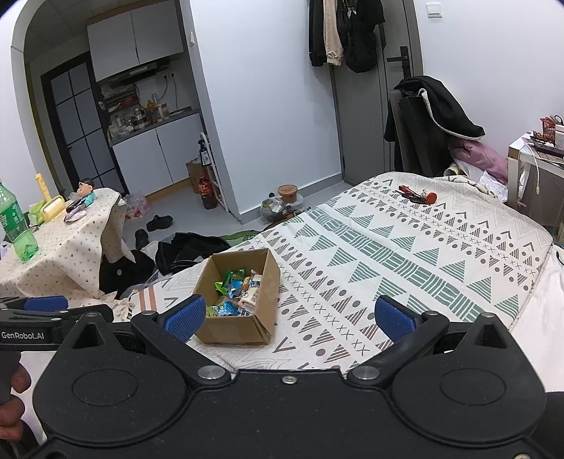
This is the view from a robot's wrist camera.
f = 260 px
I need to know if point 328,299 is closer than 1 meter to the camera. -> Yes
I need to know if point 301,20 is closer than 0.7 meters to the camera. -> No
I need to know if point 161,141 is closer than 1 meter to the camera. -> No
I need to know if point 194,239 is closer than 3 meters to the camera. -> Yes
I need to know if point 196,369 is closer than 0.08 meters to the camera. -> Yes
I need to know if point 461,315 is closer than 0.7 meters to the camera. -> Yes
